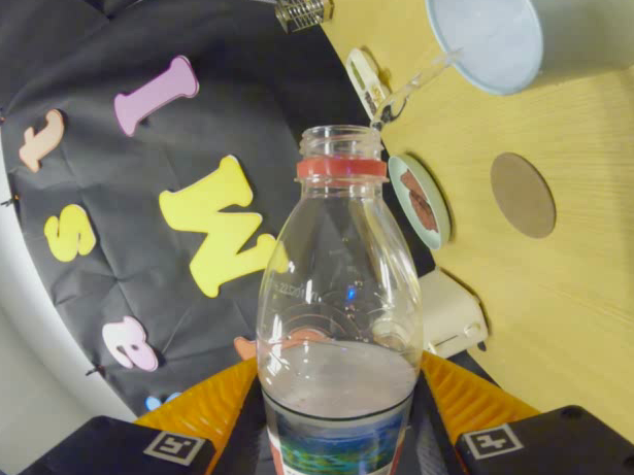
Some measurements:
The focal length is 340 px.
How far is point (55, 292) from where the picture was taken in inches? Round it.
40 inches.
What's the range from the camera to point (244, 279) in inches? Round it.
35 inches.
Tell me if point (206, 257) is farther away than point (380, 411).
Yes.
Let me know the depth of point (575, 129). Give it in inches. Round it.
7 inches.
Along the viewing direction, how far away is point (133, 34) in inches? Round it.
29 inches.
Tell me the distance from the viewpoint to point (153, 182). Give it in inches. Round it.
34 inches.
